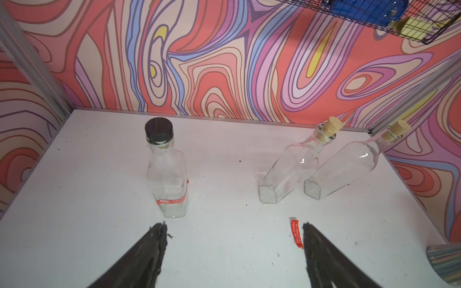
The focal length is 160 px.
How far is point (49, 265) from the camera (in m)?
0.29
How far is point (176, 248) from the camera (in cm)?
34.6
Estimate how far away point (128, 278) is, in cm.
6.4
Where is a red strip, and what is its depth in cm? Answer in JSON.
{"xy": [295, 228], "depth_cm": 41.5}
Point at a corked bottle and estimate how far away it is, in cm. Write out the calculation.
Pixel: (354, 161)
Opposite edges: (304, 191), (409, 125)
Size in pixels = √((409 - 304)² + (191 - 125)²) = 124 px
Real size ≈ 28.2 cm
Distance from the camera = focal length × real size / size in pixels = 160 × 28.2 / 124 = 36.4 cm
